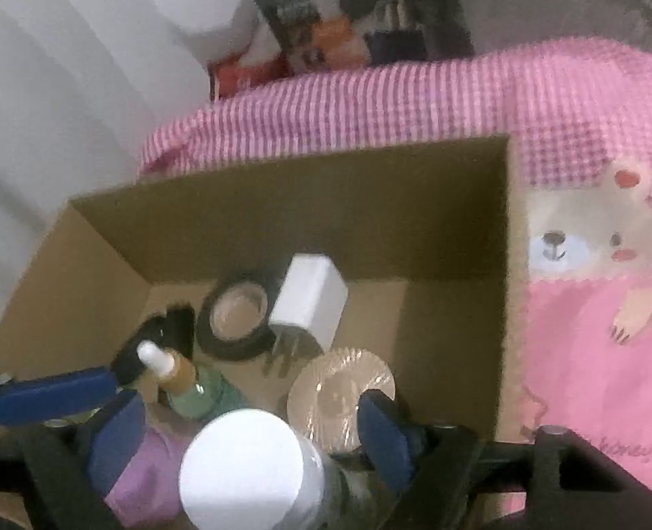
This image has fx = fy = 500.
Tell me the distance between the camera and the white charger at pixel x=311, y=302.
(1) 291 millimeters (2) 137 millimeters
(1)

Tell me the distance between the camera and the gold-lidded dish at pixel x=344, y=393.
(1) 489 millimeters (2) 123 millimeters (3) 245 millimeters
(3)

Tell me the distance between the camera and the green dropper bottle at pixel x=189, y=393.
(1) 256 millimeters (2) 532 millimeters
(1)

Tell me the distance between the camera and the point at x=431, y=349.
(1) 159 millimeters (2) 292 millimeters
(2)

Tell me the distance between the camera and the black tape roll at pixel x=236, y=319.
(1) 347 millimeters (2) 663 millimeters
(1)

